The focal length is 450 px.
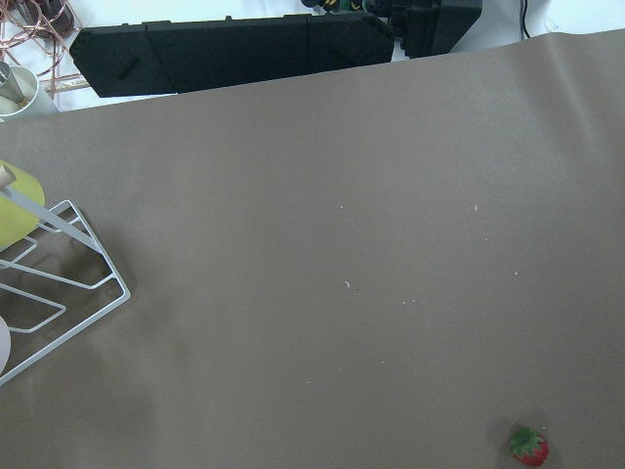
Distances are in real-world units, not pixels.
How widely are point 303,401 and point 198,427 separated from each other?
0.102 m

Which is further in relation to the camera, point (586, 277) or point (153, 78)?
point (153, 78)

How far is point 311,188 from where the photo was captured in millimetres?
506

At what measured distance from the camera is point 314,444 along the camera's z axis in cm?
42.4

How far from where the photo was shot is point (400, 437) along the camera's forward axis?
0.425 m

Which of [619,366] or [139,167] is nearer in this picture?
[619,366]

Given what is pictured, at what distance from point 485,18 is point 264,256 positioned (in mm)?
512

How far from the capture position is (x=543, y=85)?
1.783 ft

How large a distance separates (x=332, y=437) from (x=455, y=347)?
0.148m

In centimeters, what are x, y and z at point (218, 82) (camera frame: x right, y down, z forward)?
(-12.5, -20.4, 60.1)

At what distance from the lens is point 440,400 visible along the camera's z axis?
0.435 meters

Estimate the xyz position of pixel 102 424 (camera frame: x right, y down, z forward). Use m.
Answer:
(-0.201, 0.178, 0.432)

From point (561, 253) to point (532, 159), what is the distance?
0.365ft

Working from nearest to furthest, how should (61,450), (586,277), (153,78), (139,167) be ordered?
(61,450), (586,277), (139,167), (153,78)

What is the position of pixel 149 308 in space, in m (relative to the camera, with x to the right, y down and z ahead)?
(-0.167, 0.073, 0.466)

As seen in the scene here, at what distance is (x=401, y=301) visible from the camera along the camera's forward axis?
46.5 centimetres

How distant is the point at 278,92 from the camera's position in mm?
545

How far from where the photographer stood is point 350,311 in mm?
463

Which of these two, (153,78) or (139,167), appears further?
(153,78)

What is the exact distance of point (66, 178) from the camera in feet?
1.684

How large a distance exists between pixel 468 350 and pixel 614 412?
146 mm

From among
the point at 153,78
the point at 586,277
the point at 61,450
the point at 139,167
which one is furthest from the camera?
the point at 153,78
